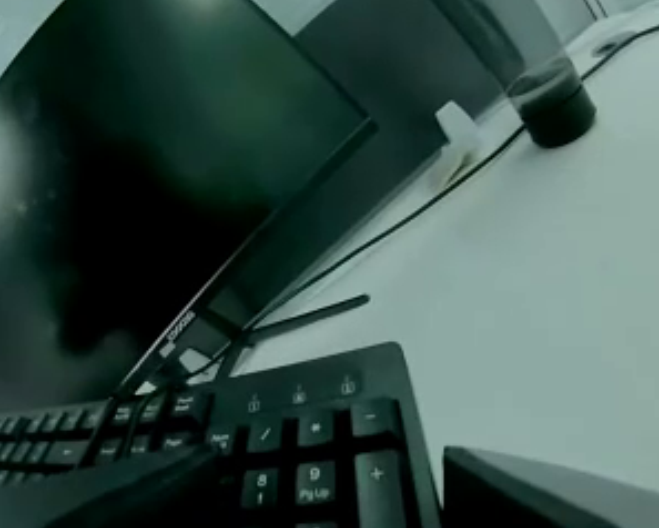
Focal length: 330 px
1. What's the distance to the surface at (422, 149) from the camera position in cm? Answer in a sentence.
I'd estimate 45.1 centimetres.
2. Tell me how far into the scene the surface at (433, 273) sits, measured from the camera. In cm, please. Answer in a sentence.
The camera is 28.7 centimetres from the surface at (433, 273).
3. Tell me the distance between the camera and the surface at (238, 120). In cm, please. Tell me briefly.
Roughly 32.7 centimetres from the viewpoint.
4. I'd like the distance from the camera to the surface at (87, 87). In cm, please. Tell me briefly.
28.6 centimetres, roughly.
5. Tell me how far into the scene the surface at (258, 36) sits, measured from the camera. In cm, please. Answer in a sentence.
I'd estimate 31.4 centimetres.
